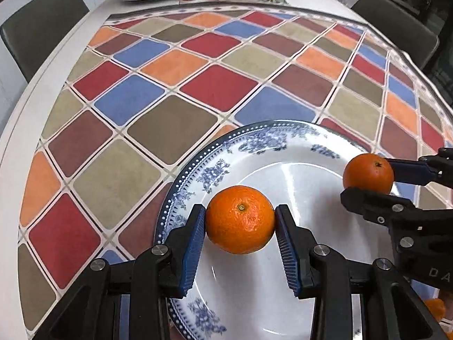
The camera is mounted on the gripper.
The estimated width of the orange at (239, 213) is 3.6 cm.
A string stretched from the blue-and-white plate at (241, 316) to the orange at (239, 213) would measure 8.1 cm.
